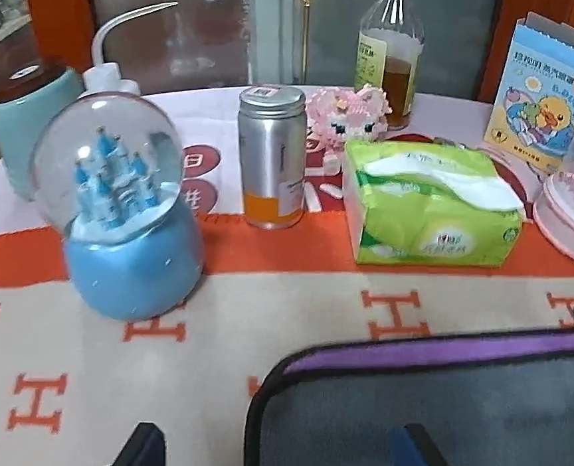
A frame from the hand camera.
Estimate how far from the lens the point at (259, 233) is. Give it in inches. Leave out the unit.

13.6

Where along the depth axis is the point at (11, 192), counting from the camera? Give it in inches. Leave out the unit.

16.1

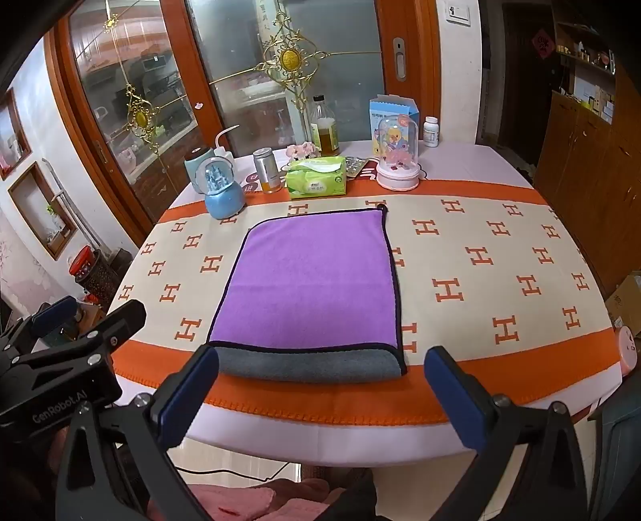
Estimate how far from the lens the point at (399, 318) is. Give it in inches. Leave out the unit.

13.2

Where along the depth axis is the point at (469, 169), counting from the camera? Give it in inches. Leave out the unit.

22.6

